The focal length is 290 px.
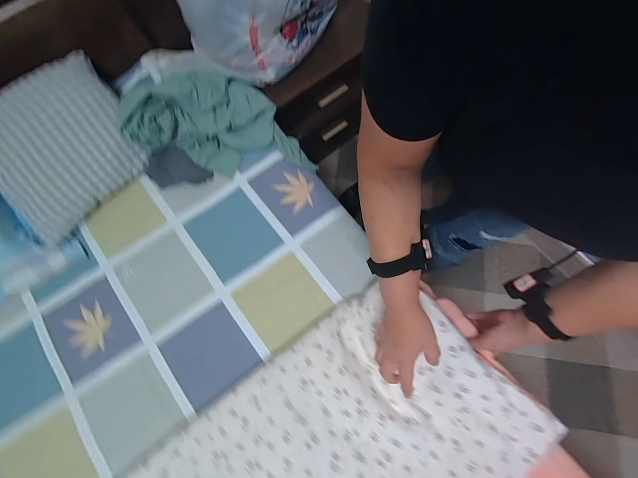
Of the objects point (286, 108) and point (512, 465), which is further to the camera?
point (286, 108)

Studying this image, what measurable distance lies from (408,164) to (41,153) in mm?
763

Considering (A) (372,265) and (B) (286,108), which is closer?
(A) (372,265)

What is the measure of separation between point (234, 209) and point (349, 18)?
0.720 metres

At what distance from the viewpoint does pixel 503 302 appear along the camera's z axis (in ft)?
3.492

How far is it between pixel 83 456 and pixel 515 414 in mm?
809

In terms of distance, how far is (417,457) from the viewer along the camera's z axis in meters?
0.493

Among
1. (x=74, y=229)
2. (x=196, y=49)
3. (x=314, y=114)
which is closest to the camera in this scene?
(x=74, y=229)

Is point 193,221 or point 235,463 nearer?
point 235,463

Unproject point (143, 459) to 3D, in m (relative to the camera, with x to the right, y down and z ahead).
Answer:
(-0.325, 0.410, 0.544)

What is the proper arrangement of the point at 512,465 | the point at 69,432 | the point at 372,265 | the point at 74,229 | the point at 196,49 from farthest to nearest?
the point at 196,49 > the point at 74,229 > the point at 69,432 > the point at 512,465 > the point at 372,265

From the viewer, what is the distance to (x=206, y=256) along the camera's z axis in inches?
26.88

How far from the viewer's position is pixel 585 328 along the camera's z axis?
382 mm

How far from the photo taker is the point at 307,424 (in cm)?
51.9

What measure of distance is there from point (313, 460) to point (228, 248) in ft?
1.485

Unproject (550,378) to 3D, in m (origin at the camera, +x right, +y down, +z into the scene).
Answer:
(0.851, 0.515, 1.078)

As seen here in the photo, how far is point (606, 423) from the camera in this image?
3.285 ft

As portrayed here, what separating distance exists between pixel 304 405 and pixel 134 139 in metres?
0.681

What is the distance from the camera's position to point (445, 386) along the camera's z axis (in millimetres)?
497

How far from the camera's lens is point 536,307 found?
1.462ft

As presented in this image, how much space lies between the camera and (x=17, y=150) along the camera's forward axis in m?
0.619

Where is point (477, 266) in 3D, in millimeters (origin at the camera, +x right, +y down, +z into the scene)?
(603, 106, 1116)

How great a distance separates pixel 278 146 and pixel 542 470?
0.842m
